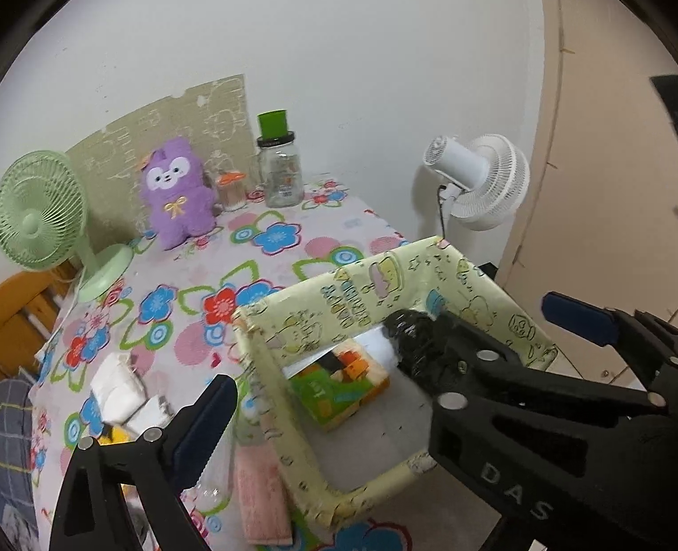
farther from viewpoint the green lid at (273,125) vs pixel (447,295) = the green lid at (273,125)
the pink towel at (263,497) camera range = 0.161 meters
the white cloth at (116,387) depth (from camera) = 0.212 meters
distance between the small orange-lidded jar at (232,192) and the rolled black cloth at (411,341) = 0.457 meters
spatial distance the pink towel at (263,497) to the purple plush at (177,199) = 0.476 meters
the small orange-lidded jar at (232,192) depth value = 0.511 meters
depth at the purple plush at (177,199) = 0.424 meters
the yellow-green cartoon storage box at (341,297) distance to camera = 0.224 meters
